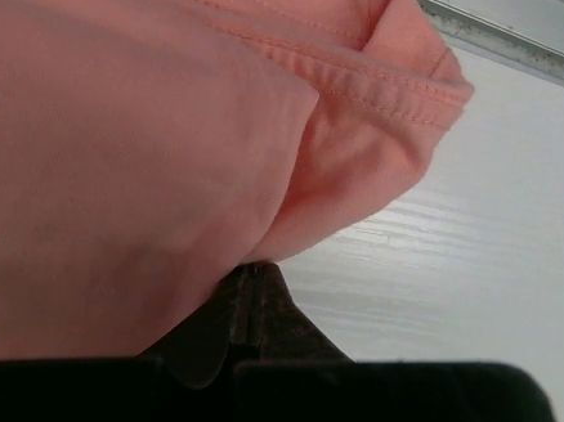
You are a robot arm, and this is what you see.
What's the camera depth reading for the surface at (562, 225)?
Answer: Approx. 0.200 m
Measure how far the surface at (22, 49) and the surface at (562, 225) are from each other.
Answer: Approx. 0.197 m
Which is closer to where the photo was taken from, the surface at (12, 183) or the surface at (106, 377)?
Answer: The surface at (106, 377)
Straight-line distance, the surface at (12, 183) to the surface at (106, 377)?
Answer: Approx. 0.111 m
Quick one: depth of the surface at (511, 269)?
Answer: Approx. 0.194 m
